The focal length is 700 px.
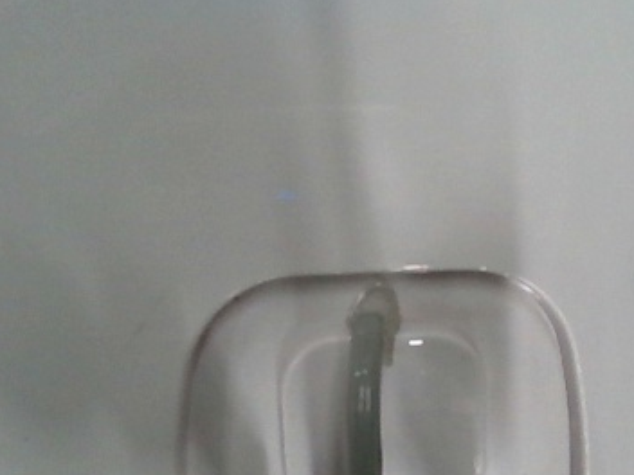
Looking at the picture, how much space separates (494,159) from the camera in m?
0.182

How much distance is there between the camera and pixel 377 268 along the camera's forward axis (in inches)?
6.40

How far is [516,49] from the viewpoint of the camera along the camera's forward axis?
178mm

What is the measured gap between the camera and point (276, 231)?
0.610 ft

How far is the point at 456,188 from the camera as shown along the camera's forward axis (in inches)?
7.22

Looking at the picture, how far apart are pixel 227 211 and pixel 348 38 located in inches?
2.07

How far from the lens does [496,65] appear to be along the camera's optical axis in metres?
0.179

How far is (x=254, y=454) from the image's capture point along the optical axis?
6.48 inches

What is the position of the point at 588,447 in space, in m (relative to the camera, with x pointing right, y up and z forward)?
(0.069, -0.054, 0.167)

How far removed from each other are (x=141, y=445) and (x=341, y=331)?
5.5 centimetres

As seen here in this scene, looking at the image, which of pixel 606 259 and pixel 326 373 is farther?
pixel 606 259

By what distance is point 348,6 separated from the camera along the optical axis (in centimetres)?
17.8

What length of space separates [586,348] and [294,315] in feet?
0.237

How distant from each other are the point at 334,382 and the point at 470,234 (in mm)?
56

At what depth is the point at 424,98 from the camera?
18.0cm

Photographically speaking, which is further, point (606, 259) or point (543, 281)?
point (606, 259)

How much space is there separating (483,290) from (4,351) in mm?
121

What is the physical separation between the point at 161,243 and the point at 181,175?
0.018 m

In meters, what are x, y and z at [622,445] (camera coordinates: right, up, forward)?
(0.081, -0.055, 0.173)

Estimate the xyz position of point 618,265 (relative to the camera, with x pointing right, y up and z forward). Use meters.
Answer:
(0.084, -0.007, 0.185)
